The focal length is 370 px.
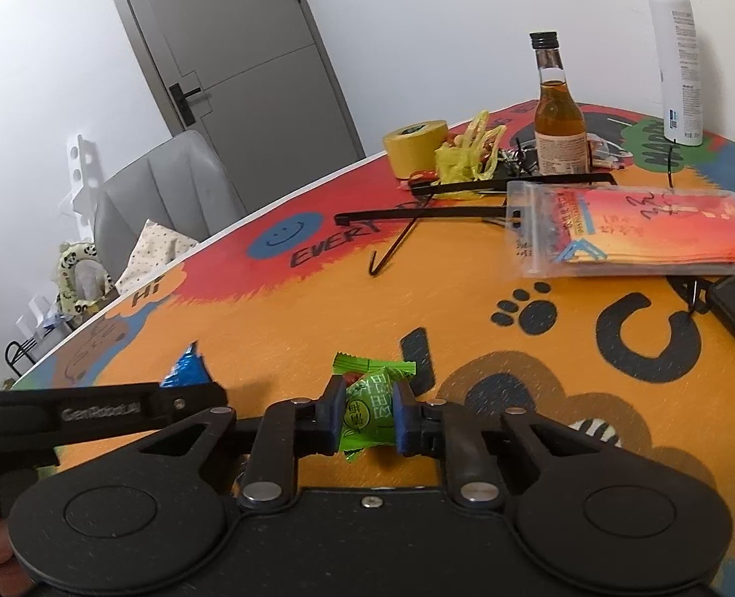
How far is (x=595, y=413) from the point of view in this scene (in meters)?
0.146

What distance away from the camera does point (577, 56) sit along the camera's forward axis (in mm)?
488

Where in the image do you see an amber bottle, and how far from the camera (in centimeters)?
(558, 118), 26.9 centimeters

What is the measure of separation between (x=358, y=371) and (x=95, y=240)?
1.083 m

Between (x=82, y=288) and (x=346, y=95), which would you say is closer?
(x=82, y=288)

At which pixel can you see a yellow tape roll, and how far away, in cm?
(414, 145), 39.0 cm

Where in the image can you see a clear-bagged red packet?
(635, 229)

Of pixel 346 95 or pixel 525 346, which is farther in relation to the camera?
pixel 346 95

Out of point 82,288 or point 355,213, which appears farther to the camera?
point 82,288

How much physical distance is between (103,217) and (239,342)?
3.059 feet

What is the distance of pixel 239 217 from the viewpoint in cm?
91.8

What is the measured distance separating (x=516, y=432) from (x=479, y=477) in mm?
22

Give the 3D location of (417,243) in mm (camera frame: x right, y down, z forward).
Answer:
(42, -46, 307)

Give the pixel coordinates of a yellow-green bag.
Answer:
(466, 160)

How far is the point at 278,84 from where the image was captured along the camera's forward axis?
5.305 ft

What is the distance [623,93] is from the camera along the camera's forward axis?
1.465 ft

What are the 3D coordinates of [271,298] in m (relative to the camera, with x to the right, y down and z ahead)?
(-0.084, 0.000, 0.318)

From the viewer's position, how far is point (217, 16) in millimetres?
1318

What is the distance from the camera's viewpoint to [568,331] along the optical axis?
0.188 m

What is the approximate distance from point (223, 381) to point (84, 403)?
0.515 feet

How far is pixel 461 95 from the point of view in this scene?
2.935 feet

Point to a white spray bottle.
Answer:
(679,63)
